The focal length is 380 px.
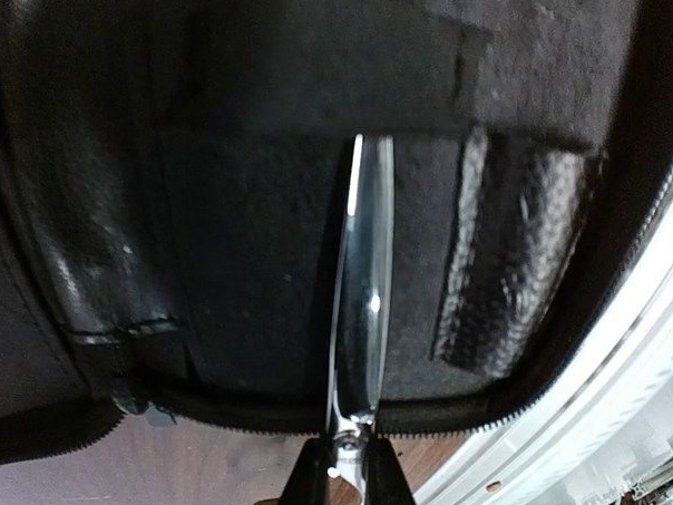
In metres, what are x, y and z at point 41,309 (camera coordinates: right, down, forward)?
(-0.063, 0.012, 0.063)

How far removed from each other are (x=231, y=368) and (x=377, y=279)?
4.0 centimetres

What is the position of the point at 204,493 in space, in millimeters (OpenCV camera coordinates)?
(-62, 111, 142)

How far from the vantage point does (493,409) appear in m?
0.09

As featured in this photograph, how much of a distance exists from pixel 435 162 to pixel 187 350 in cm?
6.3

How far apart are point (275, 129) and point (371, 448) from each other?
74 mm

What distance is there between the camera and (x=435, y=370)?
0.08 m

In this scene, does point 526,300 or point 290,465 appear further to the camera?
point 290,465

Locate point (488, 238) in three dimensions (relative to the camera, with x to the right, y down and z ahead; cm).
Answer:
(2.6, -0.3, 6.2)

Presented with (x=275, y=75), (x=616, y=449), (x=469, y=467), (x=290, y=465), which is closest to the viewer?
(x=275, y=75)

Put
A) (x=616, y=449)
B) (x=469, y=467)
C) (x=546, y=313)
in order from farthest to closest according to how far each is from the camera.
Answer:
(x=616, y=449), (x=469, y=467), (x=546, y=313)

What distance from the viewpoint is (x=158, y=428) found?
10.7cm

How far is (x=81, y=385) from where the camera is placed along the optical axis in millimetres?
78

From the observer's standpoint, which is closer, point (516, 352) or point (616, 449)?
point (516, 352)

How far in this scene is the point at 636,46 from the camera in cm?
4.3

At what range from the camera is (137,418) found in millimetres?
103

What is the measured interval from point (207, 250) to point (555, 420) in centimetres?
16.8

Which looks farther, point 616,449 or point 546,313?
point 616,449

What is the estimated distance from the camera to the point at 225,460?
0.403 ft

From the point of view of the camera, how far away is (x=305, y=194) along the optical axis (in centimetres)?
5.9

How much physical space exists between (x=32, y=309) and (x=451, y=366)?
9.5cm

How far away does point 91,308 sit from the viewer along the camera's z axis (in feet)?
0.22

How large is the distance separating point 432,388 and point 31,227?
3.73 inches
